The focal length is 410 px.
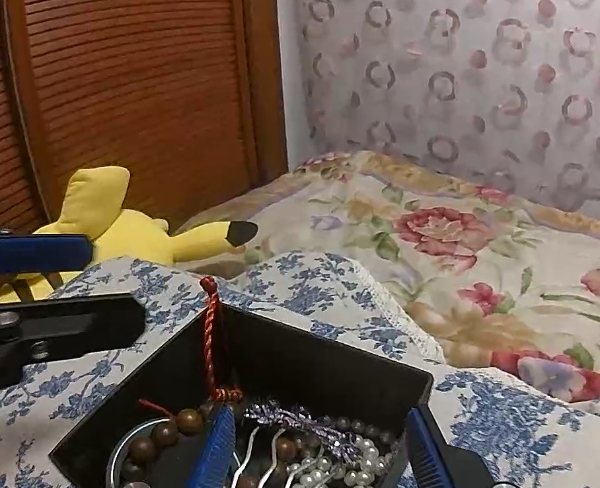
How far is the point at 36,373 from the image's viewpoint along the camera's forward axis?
265mm

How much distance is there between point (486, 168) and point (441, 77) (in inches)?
19.39

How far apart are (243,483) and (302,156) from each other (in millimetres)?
2293

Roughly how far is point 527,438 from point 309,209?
0.93 m

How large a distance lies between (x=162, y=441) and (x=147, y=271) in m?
0.23

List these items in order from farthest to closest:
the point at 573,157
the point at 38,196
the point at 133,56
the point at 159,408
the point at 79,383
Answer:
the point at 573,157, the point at 133,56, the point at 38,196, the point at 79,383, the point at 159,408

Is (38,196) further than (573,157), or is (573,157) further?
(573,157)

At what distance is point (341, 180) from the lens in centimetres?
124.5

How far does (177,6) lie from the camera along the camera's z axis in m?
0.94

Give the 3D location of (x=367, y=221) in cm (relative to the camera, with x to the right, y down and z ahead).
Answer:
(17.7, -6.2, 106.4)

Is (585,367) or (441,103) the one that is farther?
(441,103)

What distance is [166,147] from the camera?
3.426ft

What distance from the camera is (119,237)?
63.7 centimetres

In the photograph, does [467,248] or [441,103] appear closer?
[467,248]

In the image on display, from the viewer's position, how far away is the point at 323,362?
0.19 m

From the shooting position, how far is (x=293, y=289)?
69.8 cm

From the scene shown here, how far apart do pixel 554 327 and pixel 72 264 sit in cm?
76.4

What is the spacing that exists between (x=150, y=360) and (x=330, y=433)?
97 millimetres

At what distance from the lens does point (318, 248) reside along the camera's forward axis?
944mm

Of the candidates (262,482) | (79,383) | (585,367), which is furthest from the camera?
(585,367)

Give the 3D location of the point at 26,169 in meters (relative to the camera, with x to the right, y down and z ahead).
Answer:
(-0.599, -0.190, 0.742)

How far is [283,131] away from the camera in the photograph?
7.273ft

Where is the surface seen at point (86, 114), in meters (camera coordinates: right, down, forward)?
(-0.484, -0.313, 0.810)
